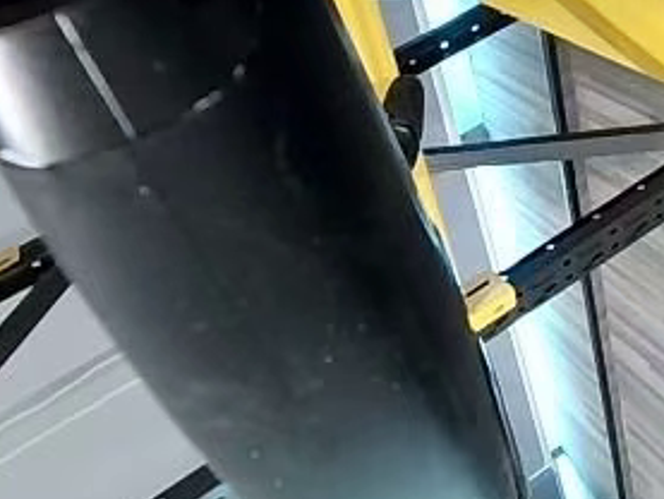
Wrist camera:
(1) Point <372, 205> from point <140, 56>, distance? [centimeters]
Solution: Around 2.4 cm.
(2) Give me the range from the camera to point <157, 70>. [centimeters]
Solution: Around 5.2 cm.
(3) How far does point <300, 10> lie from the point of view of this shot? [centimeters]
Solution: Around 5.6 cm.
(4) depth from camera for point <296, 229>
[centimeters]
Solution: Around 6.1 cm.
